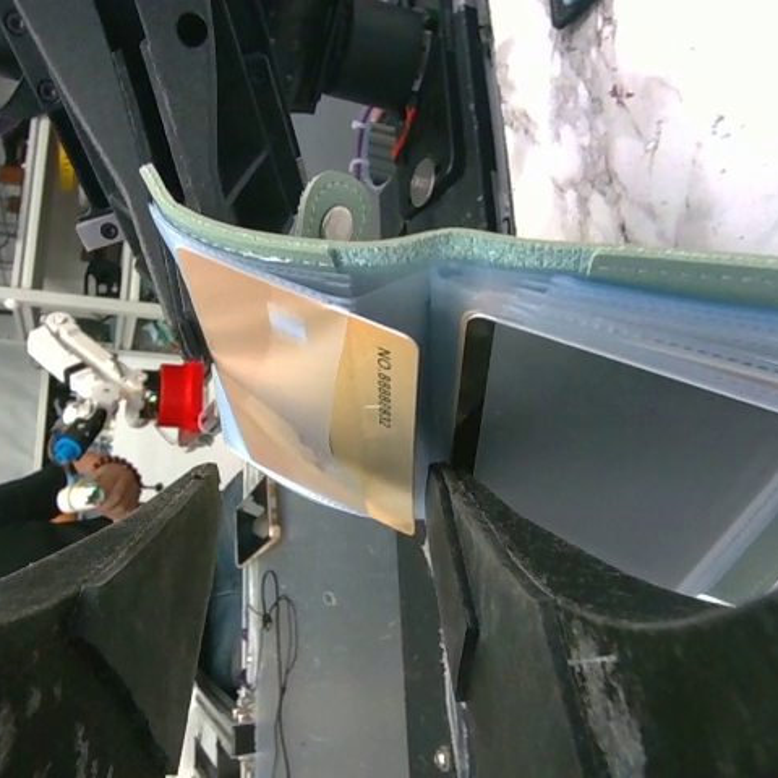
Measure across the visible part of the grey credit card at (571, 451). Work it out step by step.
Actual size ≈ 5.6 cm
Endpoints: (457, 414), (744, 507)
Size in the image = √((744 - 457)² + (507 - 414)²) = 302 px
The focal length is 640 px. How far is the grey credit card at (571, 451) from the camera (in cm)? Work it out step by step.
Depth = focal length · actual size / size in the image = 640 · 5.6 / 302 = 11.9 cm
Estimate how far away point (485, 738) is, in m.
0.10
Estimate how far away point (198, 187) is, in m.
0.15
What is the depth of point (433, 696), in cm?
36.1
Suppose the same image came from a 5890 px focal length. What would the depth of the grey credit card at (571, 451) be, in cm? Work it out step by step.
Depth = focal length · actual size / size in the image = 5890 · 5.6 / 302 = 109.2 cm
